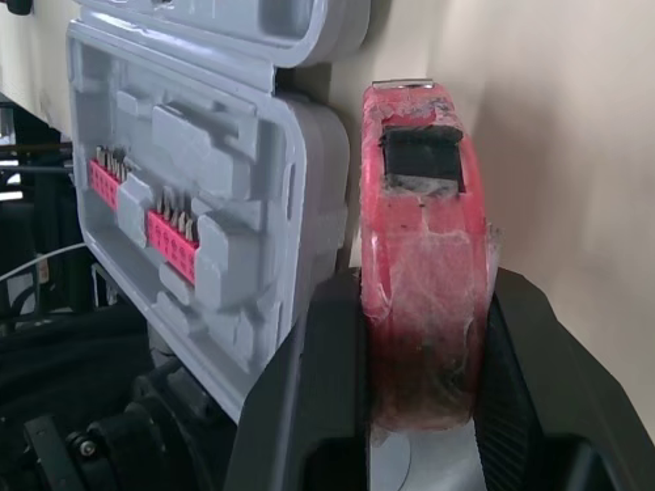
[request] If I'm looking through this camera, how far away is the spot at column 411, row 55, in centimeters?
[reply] 13.1 centimeters
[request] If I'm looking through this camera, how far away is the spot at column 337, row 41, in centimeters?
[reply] 12.3 centimeters
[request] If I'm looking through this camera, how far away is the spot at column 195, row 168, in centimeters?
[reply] 18.8 centimeters
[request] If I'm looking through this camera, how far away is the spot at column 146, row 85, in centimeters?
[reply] 24.0 centimeters
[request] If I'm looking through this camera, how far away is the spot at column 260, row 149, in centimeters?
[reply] 16.4 centimeters
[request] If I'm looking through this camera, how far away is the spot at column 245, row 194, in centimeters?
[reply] 17.0 centimeters
